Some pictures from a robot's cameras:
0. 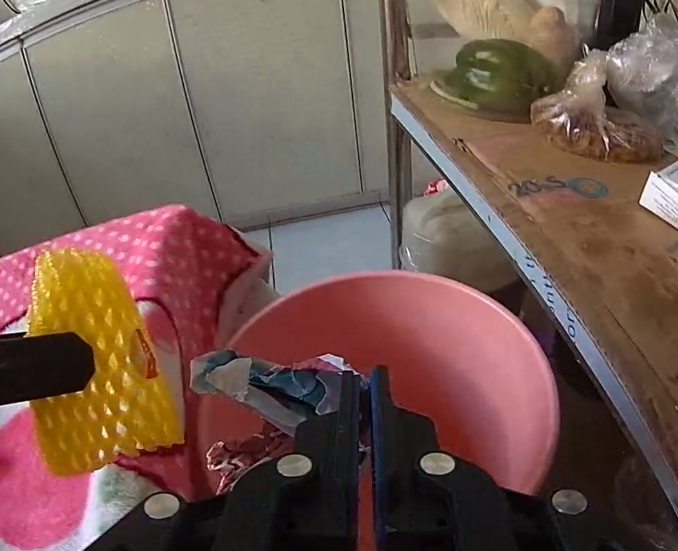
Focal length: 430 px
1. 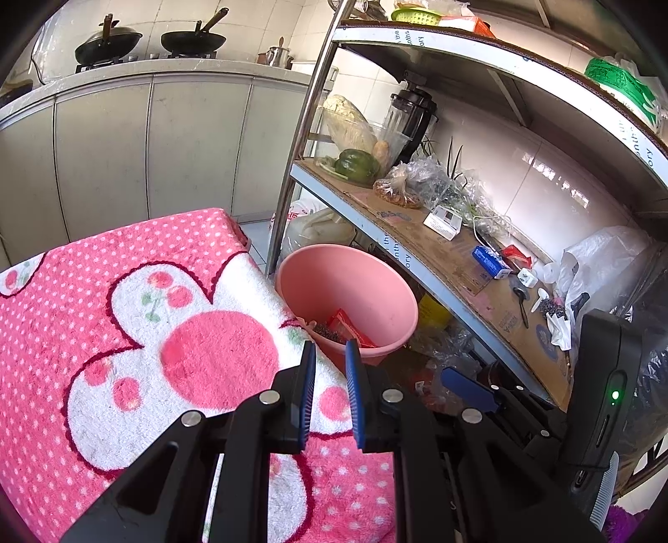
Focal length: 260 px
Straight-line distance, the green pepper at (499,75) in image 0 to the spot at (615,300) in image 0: 10.6 inches.
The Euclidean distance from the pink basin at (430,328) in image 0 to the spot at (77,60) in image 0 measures 39.0 inches.
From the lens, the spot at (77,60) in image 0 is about 30.4 inches away.
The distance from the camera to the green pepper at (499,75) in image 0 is 14.1 inches.
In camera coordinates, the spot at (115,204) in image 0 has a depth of 40.8 inches.
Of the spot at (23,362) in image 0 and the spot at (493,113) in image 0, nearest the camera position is the spot at (23,362) in image 0.
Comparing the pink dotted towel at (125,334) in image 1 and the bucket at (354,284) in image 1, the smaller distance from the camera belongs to the pink dotted towel.
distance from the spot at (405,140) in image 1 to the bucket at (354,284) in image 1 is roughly 14.2 inches
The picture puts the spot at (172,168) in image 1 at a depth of 30.7 inches.
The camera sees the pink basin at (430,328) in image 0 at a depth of 13.0 inches.
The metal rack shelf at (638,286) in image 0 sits 7.5 inches from the camera.
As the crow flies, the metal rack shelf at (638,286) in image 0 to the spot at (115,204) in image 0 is 45.9 inches.
